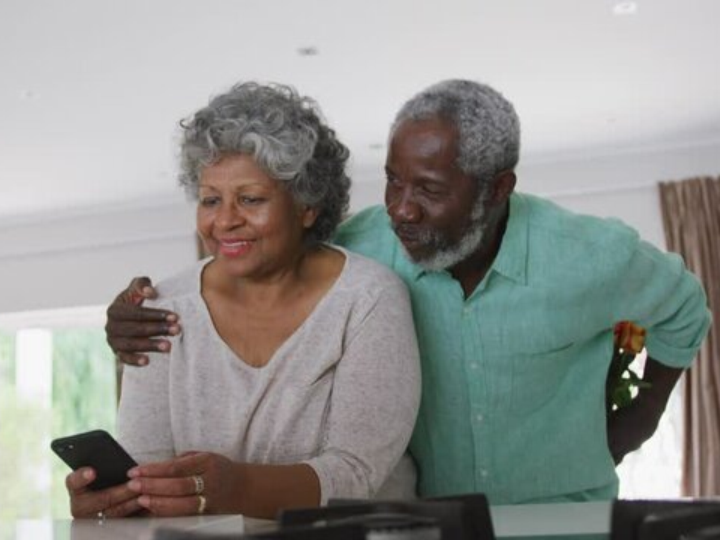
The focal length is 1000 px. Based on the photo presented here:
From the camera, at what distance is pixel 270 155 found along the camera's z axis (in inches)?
58.7

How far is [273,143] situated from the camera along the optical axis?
150 centimetres

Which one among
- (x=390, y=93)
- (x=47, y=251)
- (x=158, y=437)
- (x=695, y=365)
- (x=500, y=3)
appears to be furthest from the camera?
(x=47, y=251)

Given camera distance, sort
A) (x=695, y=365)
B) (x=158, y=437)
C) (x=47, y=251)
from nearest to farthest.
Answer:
(x=158, y=437) < (x=695, y=365) < (x=47, y=251)

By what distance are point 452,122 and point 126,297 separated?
0.60 metres

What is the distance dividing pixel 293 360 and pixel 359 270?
7.1 inches

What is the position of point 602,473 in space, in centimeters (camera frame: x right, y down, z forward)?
(42, 36, 177)

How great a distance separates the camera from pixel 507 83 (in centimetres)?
537

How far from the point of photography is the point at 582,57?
5.02m

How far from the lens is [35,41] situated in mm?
4468

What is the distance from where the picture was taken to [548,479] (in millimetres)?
1700

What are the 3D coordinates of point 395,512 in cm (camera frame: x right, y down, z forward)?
(2, 15, 62)

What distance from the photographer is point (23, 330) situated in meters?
8.59

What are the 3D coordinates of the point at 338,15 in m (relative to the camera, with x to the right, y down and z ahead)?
(-0.09, -1.10, 4.36)

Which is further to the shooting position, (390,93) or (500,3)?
(390,93)

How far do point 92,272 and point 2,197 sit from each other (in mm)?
979

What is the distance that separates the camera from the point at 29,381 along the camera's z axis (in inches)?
332

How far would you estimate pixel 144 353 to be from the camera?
152 cm

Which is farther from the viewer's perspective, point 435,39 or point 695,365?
point 695,365

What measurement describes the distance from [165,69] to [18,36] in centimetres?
75

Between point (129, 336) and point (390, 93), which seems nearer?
point (129, 336)

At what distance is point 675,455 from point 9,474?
5266 millimetres

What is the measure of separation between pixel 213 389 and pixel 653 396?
0.98 m
